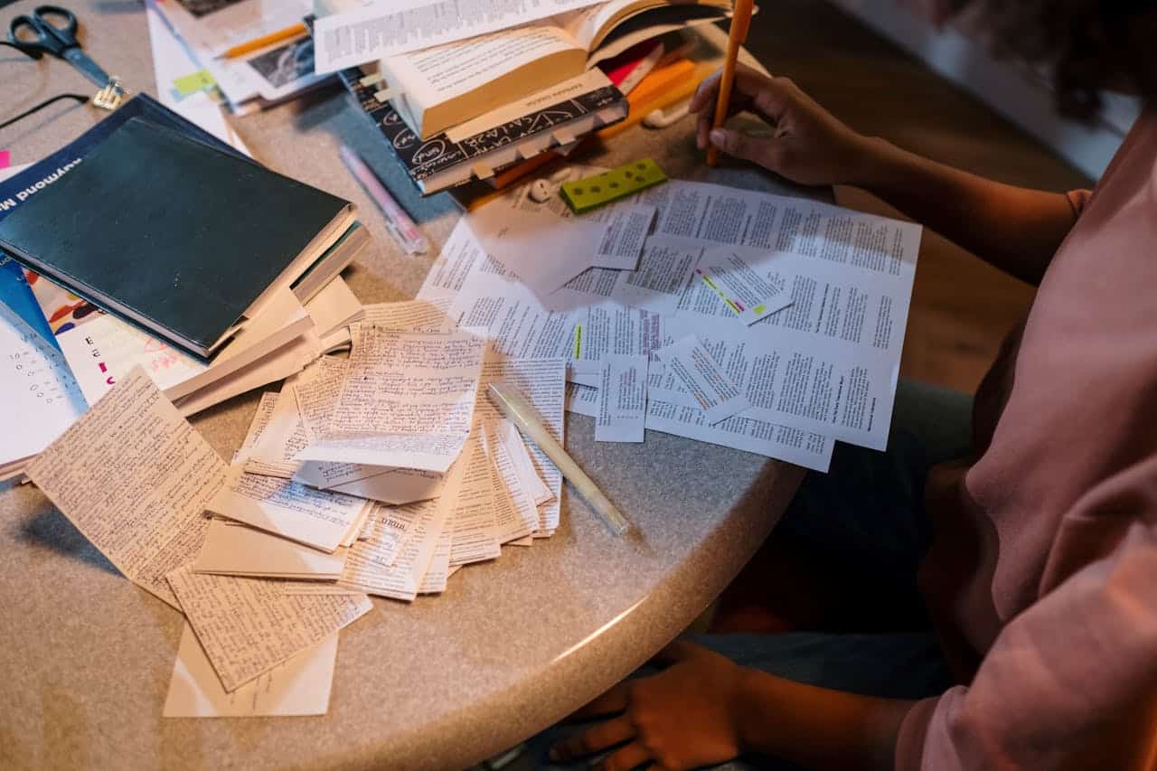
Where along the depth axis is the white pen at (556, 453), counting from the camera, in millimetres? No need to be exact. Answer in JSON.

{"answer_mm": 726}

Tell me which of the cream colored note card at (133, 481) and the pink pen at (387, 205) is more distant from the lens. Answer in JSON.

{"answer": "pink pen"}

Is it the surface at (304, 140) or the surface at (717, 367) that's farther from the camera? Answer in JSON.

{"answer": "surface at (304, 140)"}

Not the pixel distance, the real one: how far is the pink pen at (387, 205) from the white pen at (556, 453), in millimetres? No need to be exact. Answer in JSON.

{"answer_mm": 286}

